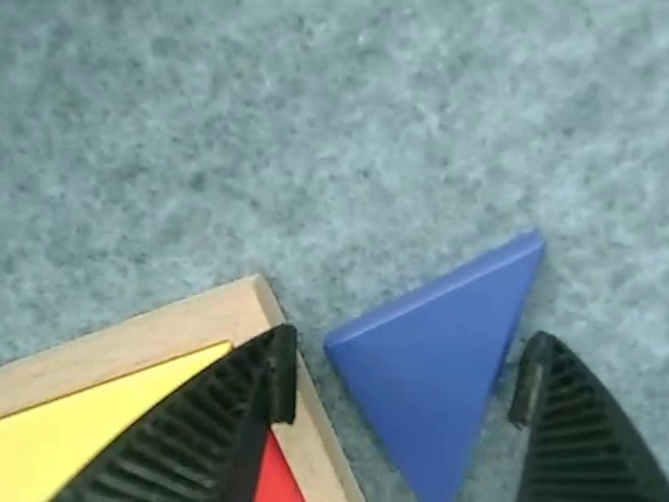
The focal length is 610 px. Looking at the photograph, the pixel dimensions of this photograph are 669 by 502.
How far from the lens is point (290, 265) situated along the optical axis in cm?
12.7

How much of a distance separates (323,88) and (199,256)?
4.5cm

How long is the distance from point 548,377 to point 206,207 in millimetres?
74

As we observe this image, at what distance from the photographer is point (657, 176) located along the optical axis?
0.11 m

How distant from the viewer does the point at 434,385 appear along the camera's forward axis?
0.382 ft

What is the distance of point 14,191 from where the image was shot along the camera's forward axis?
0.445ft

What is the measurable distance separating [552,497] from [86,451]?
4.04 inches

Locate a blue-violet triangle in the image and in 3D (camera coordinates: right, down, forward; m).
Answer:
(435, 366), at (0.019, 0.022, 0.115)

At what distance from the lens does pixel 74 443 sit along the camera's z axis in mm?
138

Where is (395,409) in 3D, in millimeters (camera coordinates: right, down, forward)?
(12, 31, 120)

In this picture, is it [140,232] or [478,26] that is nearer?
[478,26]

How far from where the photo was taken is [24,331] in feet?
0.48

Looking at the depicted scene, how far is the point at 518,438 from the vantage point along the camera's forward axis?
12.8cm

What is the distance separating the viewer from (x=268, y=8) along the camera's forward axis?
11.5cm

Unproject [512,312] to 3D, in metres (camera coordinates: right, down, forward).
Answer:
(0.033, 0.011, 0.112)

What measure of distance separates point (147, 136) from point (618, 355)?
10.4cm
